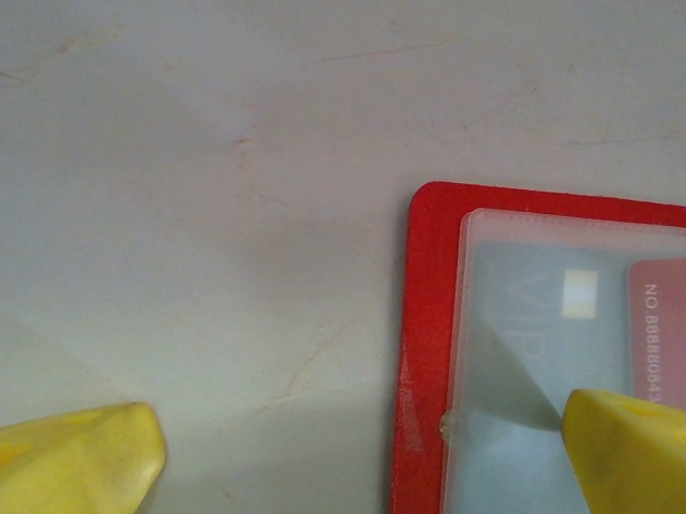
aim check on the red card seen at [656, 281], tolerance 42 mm No
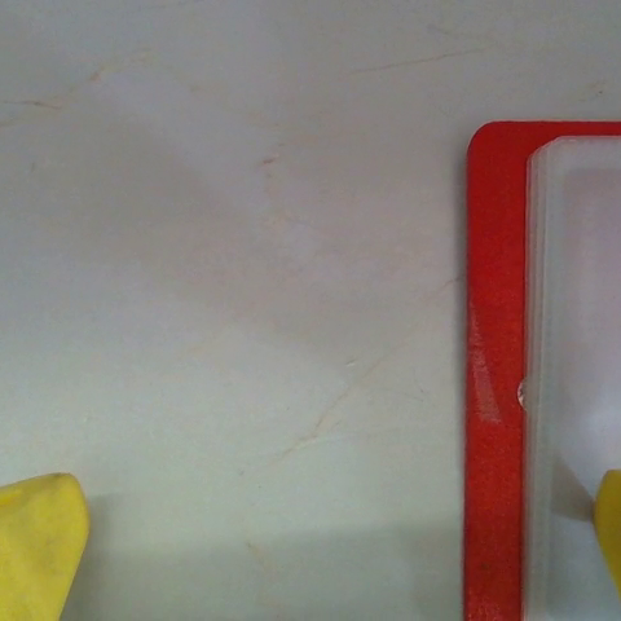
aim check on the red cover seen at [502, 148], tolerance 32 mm No
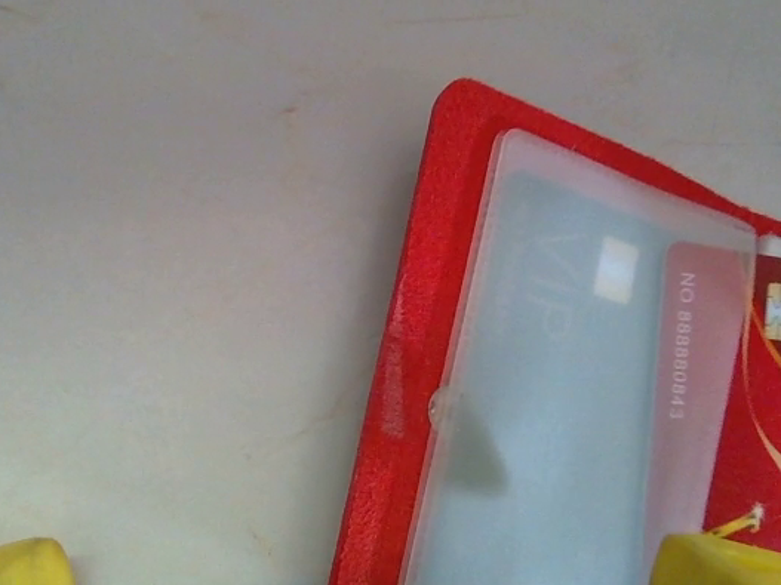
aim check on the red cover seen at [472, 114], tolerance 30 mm No
